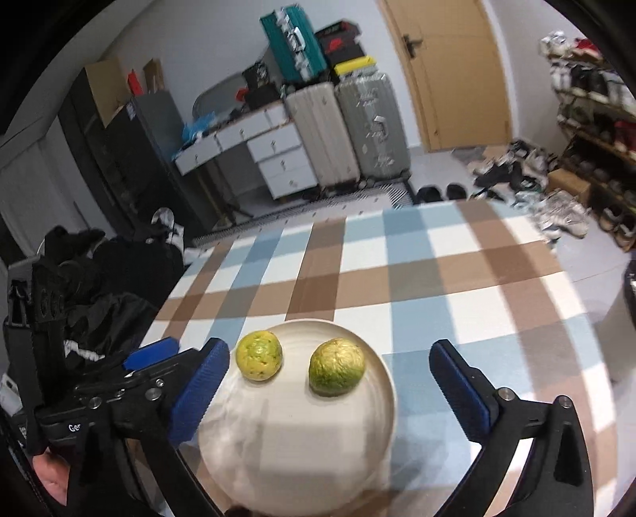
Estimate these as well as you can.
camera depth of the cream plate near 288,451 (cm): 17.2
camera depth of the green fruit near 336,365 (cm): 18.6
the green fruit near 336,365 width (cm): 4.7
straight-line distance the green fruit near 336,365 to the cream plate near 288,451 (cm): 9.4
